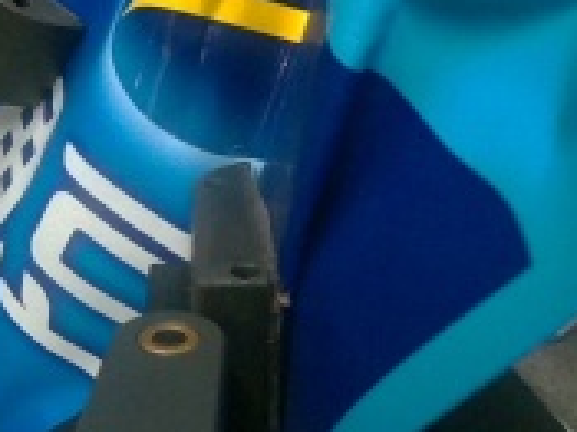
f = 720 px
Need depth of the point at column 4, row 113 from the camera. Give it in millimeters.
The range from the camera to the point at column 4, row 113 is 140 mm.
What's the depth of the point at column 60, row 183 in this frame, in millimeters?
The point at column 60, row 183 sits 131 mm from the camera.
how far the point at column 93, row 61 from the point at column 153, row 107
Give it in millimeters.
The 3D distance between the point at column 93, row 61 and the point at column 153, row 107 comes to 22 mm.
